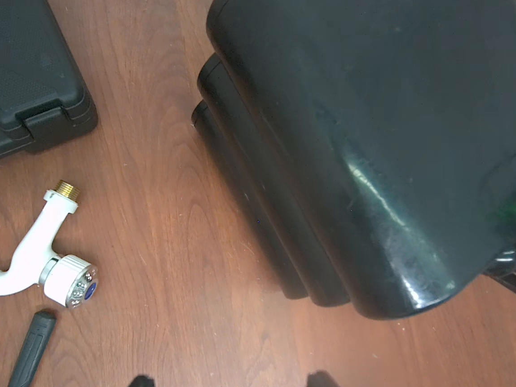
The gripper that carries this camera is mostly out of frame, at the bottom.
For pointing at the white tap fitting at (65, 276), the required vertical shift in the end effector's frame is down.
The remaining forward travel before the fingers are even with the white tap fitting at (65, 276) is 136 millimeters.
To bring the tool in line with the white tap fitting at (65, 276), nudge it left.
